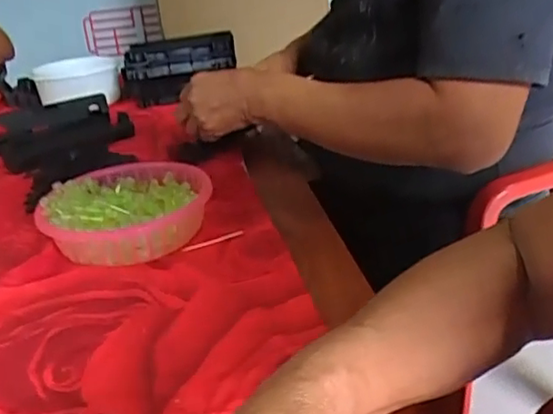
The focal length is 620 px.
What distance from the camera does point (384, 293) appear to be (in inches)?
13.39

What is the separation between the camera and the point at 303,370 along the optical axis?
0.26 m

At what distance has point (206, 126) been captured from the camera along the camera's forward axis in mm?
717

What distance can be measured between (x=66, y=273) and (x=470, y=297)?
1.204 ft

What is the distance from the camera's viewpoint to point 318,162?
2.562 ft

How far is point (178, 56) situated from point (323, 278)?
681mm

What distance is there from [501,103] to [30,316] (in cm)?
45.7

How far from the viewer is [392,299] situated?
0.33m

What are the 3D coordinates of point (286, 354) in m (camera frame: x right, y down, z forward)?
(0.007, 0.104, 0.435)

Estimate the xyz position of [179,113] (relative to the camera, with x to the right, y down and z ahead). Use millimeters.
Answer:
(-118, -114, 752)

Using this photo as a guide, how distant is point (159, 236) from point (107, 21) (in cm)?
174.9

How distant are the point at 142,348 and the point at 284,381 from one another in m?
0.21

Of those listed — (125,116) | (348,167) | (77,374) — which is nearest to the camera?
(77,374)

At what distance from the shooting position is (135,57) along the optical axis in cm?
105.7

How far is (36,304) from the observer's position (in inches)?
20.69

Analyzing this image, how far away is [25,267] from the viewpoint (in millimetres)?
569

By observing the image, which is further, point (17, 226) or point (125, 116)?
point (125, 116)

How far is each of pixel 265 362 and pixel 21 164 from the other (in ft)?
1.84

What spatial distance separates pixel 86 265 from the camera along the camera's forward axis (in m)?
0.56

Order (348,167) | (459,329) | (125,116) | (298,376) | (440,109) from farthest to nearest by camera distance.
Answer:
1. (125,116)
2. (348,167)
3. (440,109)
4. (459,329)
5. (298,376)

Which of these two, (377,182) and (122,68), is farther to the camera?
(122,68)

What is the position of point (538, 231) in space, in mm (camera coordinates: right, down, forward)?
(151, 14, 359)
